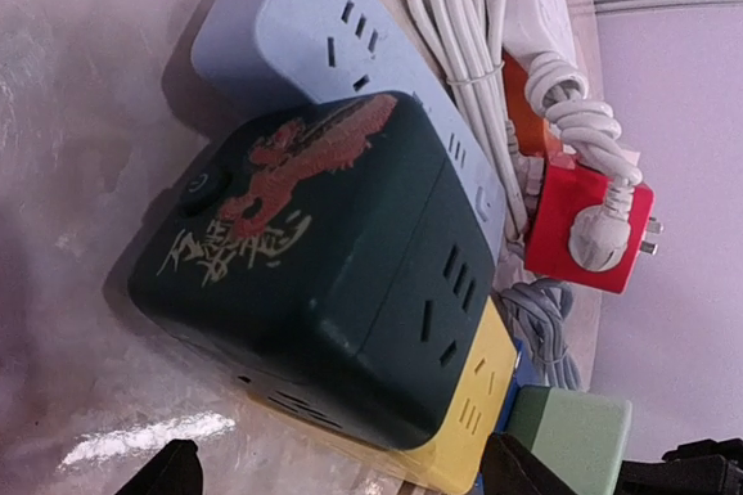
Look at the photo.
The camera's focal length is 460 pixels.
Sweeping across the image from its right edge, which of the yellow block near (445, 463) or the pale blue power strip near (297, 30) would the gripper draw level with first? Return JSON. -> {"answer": "the yellow block"}
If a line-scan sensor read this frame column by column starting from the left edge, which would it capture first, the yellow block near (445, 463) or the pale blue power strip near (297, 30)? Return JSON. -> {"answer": "the pale blue power strip"}
